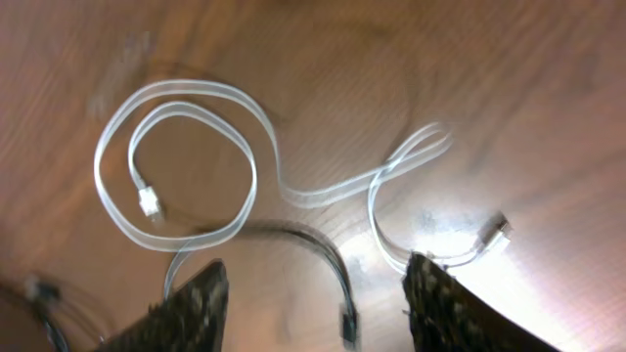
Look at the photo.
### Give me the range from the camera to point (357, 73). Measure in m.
0.211 metres

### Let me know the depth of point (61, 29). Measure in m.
0.238 metres

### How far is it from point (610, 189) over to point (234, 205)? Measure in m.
0.265 metres

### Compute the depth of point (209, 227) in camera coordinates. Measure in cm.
26.9 centimetres

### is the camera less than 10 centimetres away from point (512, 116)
no

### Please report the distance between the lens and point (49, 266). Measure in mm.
317 millimetres

